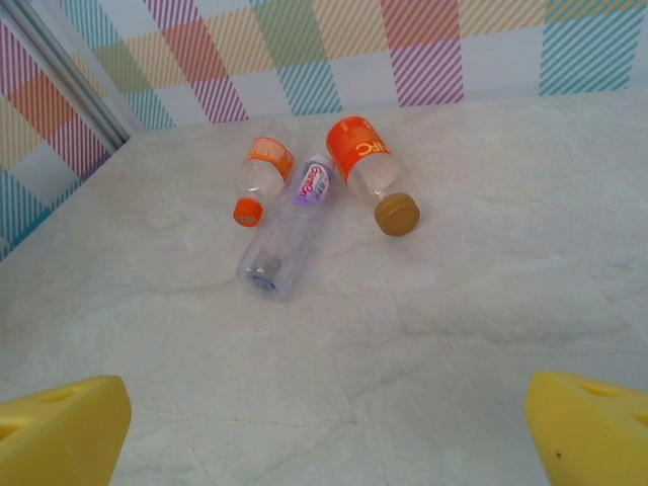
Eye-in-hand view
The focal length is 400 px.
Follow the gripper's pointing line: does it get within 49 millimeters of the brown cap at 397,213?
No
Distance of the blue-labelled bottle at 270,265 from the gripper fingertips? [millimeters] Digits only.
269
Before grasping the labelled bottle at 370,169, should you move the gripper right?
Yes
How far forward must the end effector still travel before its fingertips draw even with the labelled bottle at 370,169? [millimeters] Digits only.
335
Forward gap along the tool axis between gripper tips and the brown cap at 397,213? [millimeters] Digits only.
276
Along the tool's pointing axis, how far past the tip is the purple label? [millimeters] Digits only.
330
L/R offset to the purple label from the tips? [millimeters] Digits only. Positive means right.
-8
